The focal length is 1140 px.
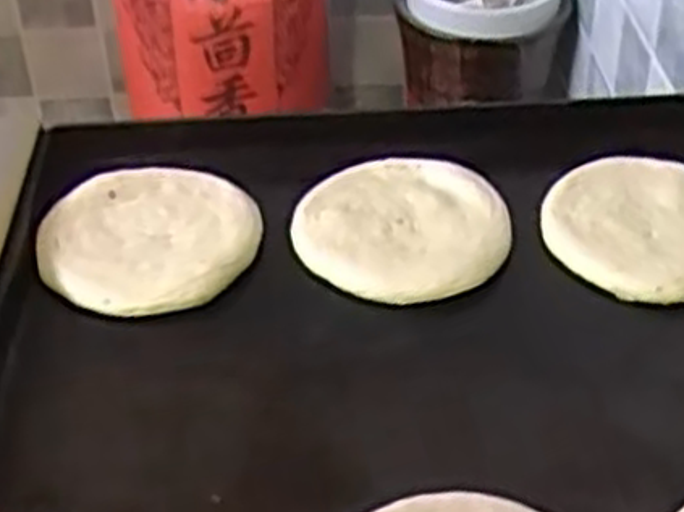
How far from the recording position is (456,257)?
2.151 feet

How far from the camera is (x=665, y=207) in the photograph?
2.269 ft

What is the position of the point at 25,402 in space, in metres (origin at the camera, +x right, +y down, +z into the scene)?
(-0.169, 0.078, 0.619)

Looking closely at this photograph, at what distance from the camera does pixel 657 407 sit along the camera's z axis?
1.909 feet

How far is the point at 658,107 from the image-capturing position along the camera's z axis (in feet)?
2.537

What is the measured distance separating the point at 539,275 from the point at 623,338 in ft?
0.218

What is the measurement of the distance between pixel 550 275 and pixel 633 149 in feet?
0.446

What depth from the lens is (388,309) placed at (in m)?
0.652

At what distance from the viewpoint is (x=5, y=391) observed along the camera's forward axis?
0.624 meters

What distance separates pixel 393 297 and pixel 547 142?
7.51 inches

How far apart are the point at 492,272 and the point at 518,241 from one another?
0.108ft

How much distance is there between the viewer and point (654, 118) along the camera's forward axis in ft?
2.532

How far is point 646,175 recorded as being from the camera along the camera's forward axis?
0.722 metres

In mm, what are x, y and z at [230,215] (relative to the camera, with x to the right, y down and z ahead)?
(-67, -25, 691)

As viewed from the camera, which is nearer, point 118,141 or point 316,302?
point 316,302

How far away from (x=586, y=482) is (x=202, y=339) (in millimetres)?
233

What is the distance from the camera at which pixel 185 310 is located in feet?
2.137

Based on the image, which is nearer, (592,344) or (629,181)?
(592,344)

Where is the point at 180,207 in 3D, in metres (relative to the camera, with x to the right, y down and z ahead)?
(-0.099, -0.030, 0.700)

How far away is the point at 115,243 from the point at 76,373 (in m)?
0.086

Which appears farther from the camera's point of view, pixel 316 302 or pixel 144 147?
pixel 144 147
